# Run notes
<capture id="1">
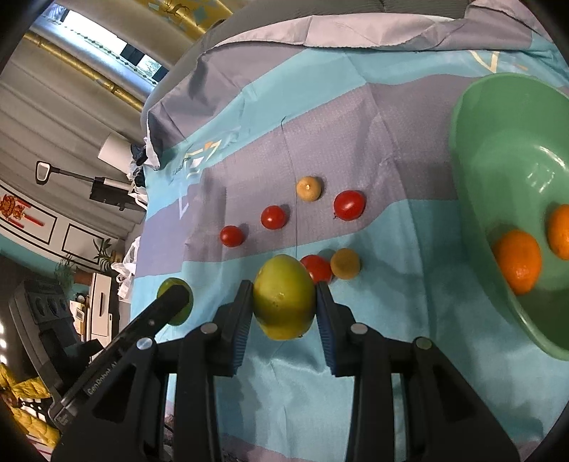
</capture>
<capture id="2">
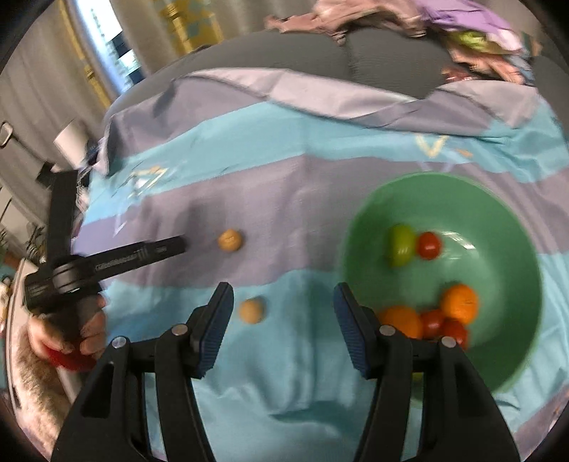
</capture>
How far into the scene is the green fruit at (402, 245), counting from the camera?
7.6 inches
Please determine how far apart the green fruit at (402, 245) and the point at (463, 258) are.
3.5 inches
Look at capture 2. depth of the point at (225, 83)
15.7 inches
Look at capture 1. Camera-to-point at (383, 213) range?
6.3 inches
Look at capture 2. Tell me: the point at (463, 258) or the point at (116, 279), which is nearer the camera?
the point at (463, 258)
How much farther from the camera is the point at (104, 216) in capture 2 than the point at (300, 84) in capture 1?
2.4 inches
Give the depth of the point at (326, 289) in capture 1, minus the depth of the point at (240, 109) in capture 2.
-13.0 inches
